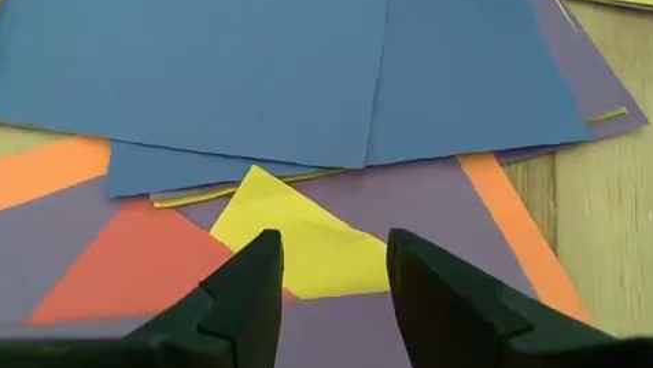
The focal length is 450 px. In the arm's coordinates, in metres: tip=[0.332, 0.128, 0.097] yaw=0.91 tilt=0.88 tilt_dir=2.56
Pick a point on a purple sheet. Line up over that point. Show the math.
Purple sheet: at (329, 350)
Where the gripper would land: (344, 327)
Gap right in the picture ≈ -0.006 m
Gap up in the picture ≈ -0.009 m
Picture right, in the arm's axes = (cos(yaw), sin(yaw)) = (cos(0.91), sin(0.91)) = (0.614, 0.790)
Picture up, in the arm's axes = (-sin(yaw), cos(yaw)) = (-0.790, 0.614)
Move = gap right * picture right + gap up * picture up = -0.006 * (0.614, 0.790) + (-0.009) * (-0.790, 0.614) = (0.003, -0.010) m
New position = tip + move = (0.332, 0.128) + (0.003, -0.010) = (0.335, 0.118) m
Length of the move = sqrt(0.003^2 + (-0.010)^2) = 0.010 m
Already lined up (within 0.02 m)? 0.010 < 0.02, so yes
